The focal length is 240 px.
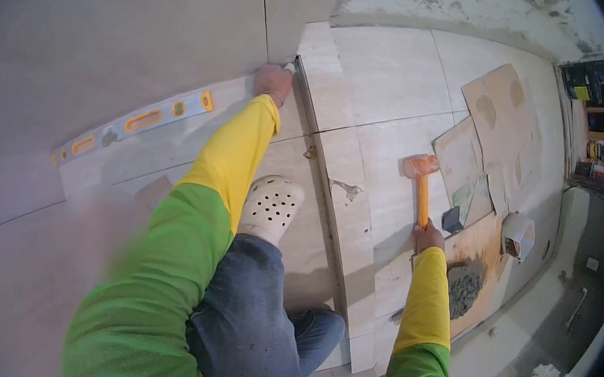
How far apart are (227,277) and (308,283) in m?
0.442

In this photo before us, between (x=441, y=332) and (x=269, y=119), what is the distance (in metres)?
0.476

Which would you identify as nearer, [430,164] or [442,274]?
[442,274]

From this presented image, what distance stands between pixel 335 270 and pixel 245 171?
44.6 cm

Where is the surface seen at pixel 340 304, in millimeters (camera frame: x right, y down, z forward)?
(122, 354, 654)

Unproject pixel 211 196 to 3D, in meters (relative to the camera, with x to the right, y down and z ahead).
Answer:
(-0.096, 0.009, 0.237)

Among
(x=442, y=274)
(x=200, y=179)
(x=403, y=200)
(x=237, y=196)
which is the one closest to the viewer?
(x=200, y=179)

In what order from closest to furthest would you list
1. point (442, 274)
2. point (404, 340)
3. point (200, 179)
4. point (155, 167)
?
point (200, 179) < point (404, 340) < point (442, 274) < point (155, 167)

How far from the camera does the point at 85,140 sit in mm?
446

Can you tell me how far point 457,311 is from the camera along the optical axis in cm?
67.1

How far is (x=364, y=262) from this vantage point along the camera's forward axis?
0.555 meters

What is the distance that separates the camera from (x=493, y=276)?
70.5cm

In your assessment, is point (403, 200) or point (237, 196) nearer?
point (237, 196)

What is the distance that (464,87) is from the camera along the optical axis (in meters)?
0.570

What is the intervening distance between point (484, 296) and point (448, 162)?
674 millimetres

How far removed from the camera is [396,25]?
19.97 inches

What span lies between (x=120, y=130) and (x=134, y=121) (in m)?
0.049

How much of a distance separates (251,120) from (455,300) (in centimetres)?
87.4

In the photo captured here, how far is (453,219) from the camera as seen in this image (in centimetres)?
62.9

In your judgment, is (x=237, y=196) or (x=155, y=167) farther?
(x=155, y=167)

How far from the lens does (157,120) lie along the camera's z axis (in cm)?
47.2

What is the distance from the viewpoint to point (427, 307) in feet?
1.174

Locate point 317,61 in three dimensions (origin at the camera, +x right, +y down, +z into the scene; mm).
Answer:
(37, -276, 461)
